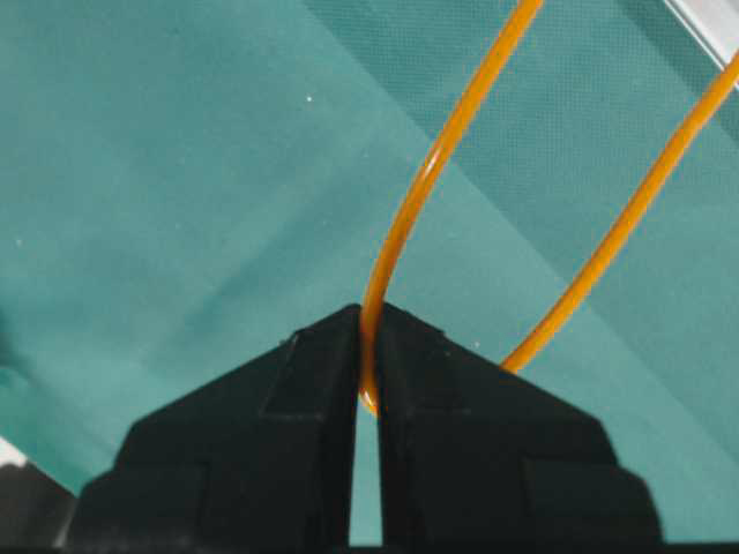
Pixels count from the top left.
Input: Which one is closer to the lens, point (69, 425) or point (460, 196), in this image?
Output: point (460, 196)
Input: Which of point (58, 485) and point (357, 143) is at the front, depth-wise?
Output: point (357, 143)
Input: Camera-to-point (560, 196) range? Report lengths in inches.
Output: 10.7
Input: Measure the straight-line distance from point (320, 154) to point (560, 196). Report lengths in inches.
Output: 3.6
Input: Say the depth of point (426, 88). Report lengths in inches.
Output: 10.5
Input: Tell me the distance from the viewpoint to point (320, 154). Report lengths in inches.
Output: 11.3
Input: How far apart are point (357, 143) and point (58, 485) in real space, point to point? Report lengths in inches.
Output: 9.7
